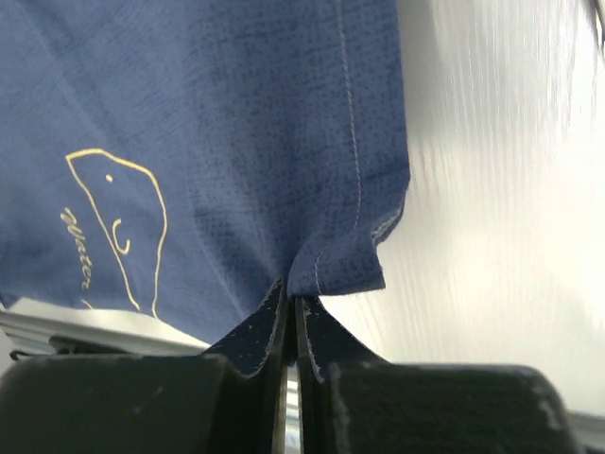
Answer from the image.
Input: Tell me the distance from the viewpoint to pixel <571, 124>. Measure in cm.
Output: 15.2 centimeters, roughly.
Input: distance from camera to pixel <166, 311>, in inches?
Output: That's 13.0 inches.
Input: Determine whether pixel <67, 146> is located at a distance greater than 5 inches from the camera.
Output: Yes
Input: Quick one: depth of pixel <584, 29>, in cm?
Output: It's 13.5 centimeters away.
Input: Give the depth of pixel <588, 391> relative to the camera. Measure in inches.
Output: Around 8.9 inches.
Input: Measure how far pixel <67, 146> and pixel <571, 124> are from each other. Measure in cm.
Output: About 33.3 centimeters apart.
